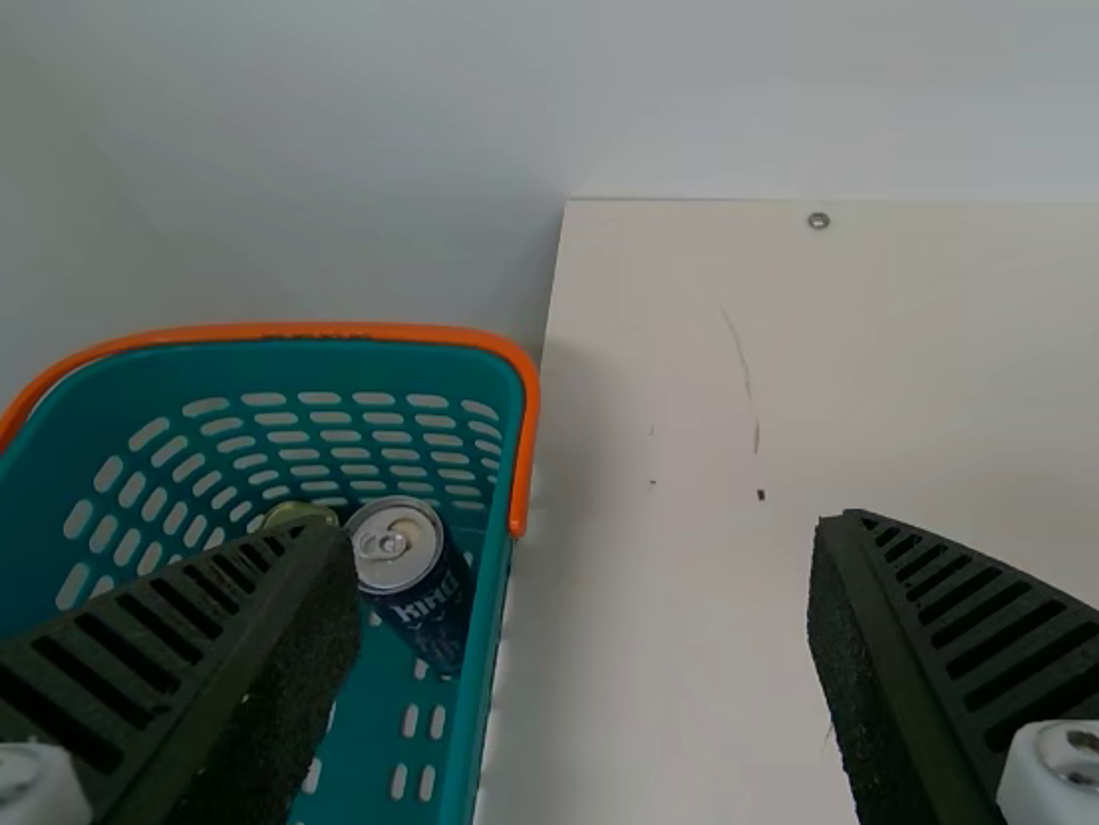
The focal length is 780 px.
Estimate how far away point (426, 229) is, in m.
0.554
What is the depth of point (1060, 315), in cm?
45.9
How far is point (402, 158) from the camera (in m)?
0.503
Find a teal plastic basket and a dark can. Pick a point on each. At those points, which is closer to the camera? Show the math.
Teal plastic basket: pixel (156, 456), depth ≈ 45.2 cm
Dark can: pixel (412, 571), depth ≈ 38.5 cm
Compare the depths: 38.5 < 45.2
Answer: dark can
